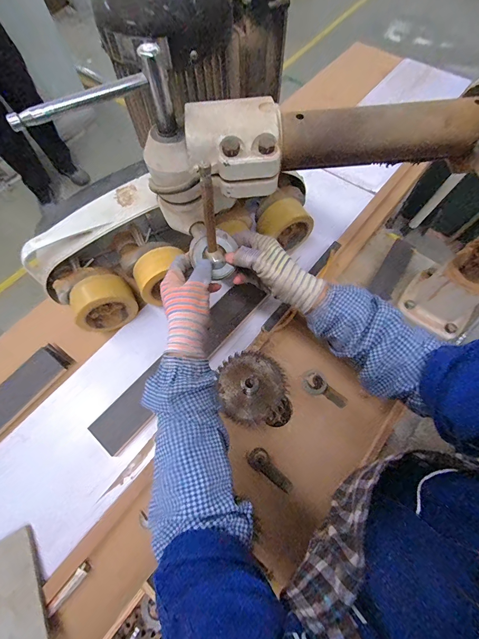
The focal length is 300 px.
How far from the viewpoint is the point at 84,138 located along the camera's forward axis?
183.5cm

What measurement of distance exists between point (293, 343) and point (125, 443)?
37.1 cm

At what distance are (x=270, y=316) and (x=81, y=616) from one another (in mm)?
577

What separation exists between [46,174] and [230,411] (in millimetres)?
1945

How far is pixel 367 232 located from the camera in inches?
28.66

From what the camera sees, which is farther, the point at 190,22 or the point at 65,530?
the point at 65,530

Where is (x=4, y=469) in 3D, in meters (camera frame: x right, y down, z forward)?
(-0.432, 0.275, 0.550)

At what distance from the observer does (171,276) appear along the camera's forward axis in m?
0.378

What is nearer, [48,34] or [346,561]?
[346,561]

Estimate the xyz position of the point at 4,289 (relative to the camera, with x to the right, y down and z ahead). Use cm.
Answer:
(-128.3, -16.6, 163.1)

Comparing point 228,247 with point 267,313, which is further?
point 267,313

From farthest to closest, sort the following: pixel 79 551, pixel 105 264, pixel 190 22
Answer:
pixel 105 264
pixel 79 551
pixel 190 22

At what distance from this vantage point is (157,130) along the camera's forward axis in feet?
1.100

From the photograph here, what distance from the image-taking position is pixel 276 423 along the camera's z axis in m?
0.558

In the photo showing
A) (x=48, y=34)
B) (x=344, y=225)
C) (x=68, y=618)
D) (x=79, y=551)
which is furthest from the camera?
(x=48, y=34)

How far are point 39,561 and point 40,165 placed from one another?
6.542 ft

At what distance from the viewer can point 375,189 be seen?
0.790 meters

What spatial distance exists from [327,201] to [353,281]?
0.214m

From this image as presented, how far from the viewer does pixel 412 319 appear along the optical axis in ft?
2.111

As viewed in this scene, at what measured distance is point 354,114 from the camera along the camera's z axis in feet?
1.091

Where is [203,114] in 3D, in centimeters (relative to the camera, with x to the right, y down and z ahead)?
(-3.9, -22.1, 32.4)

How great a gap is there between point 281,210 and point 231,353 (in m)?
0.326

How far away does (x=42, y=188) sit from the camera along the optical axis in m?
1.782
